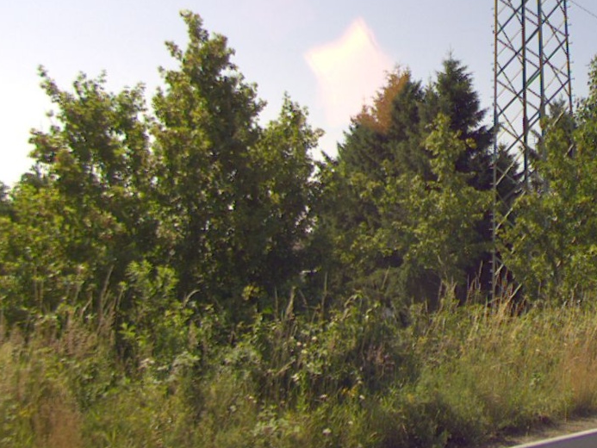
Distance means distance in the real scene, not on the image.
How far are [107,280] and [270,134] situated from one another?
102 inches

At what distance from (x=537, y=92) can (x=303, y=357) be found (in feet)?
79.3

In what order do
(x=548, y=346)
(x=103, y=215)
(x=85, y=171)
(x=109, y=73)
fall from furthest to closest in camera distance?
(x=109, y=73) > (x=85, y=171) > (x=548, y=346) > (x=103, y=215)

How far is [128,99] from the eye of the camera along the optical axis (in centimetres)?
1008

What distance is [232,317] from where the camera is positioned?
8676 mm

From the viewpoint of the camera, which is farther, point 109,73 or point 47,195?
point 109,73

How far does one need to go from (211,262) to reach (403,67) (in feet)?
142

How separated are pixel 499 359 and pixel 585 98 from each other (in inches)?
654

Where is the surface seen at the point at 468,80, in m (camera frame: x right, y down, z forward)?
(8.80, -7.17, 43.65)

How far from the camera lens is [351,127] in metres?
65.4

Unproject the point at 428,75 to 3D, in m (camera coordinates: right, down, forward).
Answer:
(7.85, -8.59, 50.80)

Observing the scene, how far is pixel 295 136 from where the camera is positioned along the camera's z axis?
1031 centimetres

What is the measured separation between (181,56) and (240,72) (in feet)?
2.77

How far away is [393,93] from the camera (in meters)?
51.2

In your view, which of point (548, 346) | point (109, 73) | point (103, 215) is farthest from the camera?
point (109, 73)

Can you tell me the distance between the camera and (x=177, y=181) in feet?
30.2

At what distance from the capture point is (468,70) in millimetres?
43474

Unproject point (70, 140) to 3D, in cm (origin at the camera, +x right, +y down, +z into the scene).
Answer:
(-234, -84, 940)

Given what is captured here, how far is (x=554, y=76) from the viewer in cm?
2786

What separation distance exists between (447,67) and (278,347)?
1487 inches

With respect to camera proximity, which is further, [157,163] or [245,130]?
[245,130]

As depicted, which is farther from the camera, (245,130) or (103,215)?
(245,130)

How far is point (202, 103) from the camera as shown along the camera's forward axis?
10055mm
